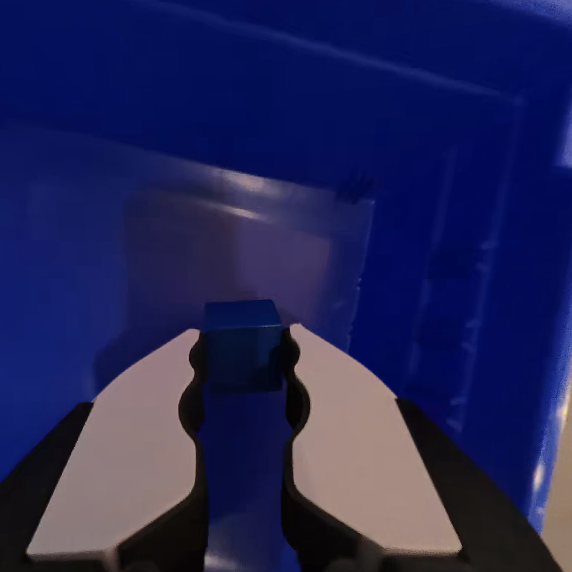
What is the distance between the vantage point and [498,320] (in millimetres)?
115

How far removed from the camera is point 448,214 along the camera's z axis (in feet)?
0.480

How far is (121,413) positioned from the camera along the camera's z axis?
8.4 centimetres

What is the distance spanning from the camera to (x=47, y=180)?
17.0cm

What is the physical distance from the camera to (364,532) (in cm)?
6.0

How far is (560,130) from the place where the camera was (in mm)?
116

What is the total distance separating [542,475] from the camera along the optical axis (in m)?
0.093

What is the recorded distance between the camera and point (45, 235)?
0.547ft
